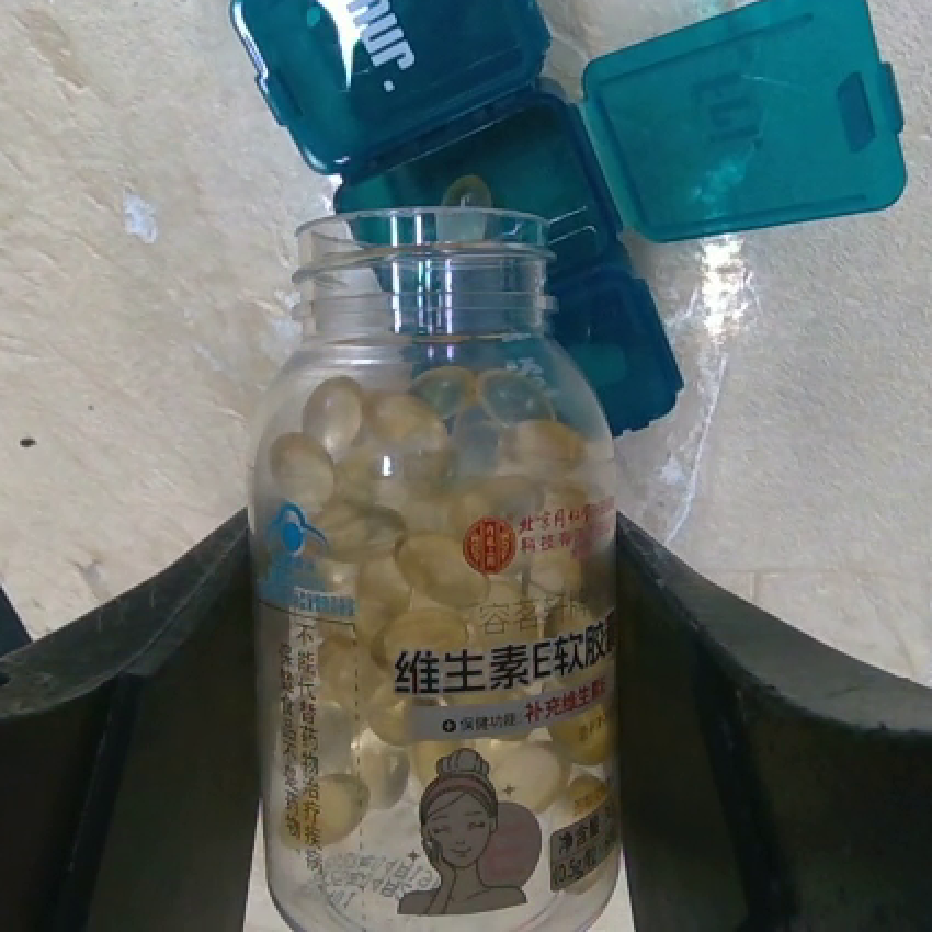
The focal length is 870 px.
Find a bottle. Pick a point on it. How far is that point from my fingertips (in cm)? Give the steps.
Where the fingertips would meet: at (439, 523), depth ≈ 14.9 cm
Bottle: at (433, 461), depth ≈ 10.0 cm
Ahead = object depth − fingertip depth = 10.0 − 14.9 = -4.9 cm
Right of the fingertips ≈ 0.0 cm
Down from the fingertips ≈ -1.3 cm
Distance = √(ahead² + right² + down²) = √((-4.9)² + 0.0² + (-1.3)²) = 5.1 cm
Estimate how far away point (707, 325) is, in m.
0.16
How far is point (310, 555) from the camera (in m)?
0.10
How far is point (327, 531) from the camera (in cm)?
10.1
